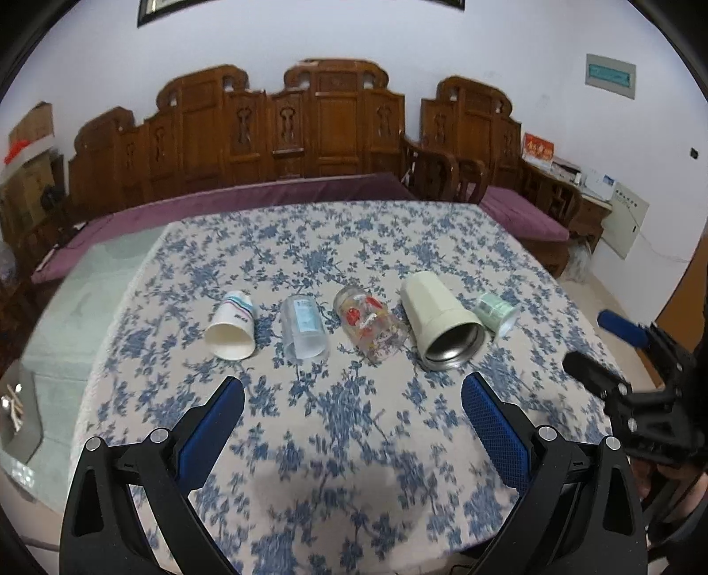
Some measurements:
### Sliding the white paper cup near x=232, y=325 toward the cream steel-lined tumbler? Push it right or left, as the camera sees it? Format: JSON
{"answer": "right"}

### Suppose the robot wants the small green cup near x=498, y=311 to leave its view as fast as possible. Should it rotate the camera right or left? Format: JSON
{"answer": "left"}

### If you average the pixel positions of the frosted plastic cup near x=304, y=327 and the cream steel-lined tumbler, is the result to the left or right of the frosted plastic cup near x=304, y=327? Format: JSON
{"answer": "right"}

### Which image half, right or left, should the arm drop a lid in so it is on the other side from the small green cup near x=498, y=311? Format: JSON
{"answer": "left"}

